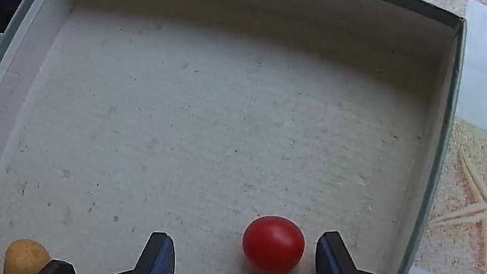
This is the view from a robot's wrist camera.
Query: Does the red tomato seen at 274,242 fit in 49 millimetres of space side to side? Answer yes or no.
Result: Yes.
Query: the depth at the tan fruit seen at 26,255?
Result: 14 centimetres.
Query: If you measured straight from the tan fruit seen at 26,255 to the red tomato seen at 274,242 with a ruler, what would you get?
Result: 11 centimetres.
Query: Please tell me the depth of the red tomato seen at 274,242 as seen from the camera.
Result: 12 centimetres.
